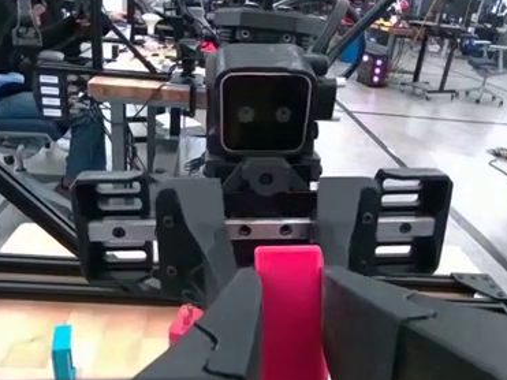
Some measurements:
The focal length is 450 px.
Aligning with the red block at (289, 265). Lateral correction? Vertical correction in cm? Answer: You'd go 0.2cm left and 0.8cm up.
